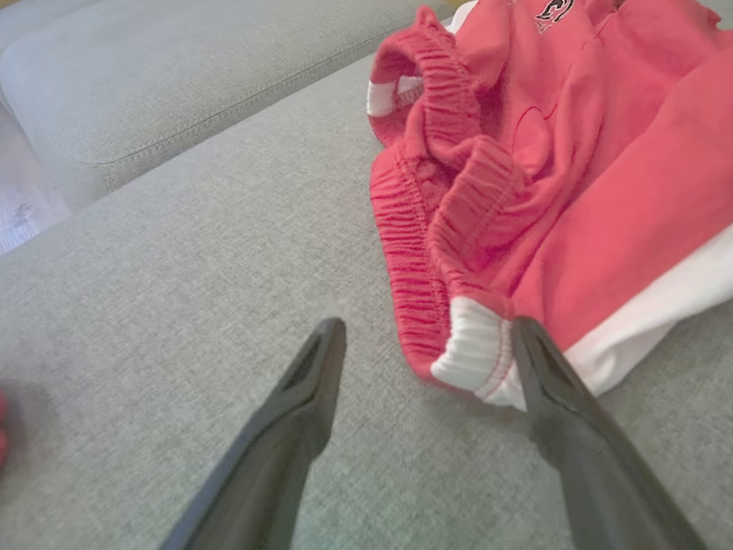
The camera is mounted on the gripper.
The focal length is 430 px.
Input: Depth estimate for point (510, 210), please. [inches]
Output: 5.2
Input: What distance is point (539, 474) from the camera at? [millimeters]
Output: 96
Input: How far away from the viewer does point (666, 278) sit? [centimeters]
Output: 10.9
